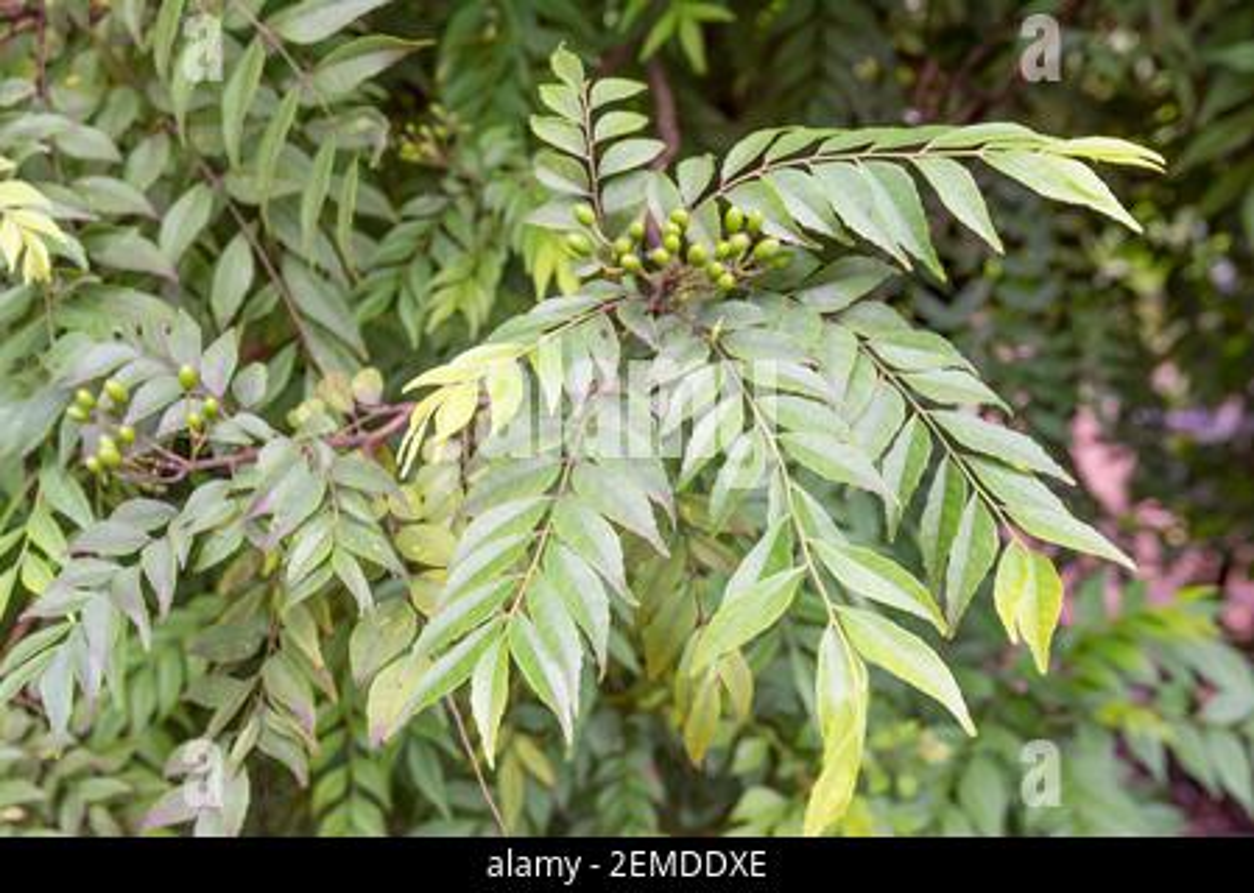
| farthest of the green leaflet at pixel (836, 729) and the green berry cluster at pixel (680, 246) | green berry cluster |
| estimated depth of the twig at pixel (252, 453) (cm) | 66.9 |
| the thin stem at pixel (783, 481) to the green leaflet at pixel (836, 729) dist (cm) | 7.3 |
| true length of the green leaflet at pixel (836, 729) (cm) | 4.9 |
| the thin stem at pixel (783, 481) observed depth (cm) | 58.2 |
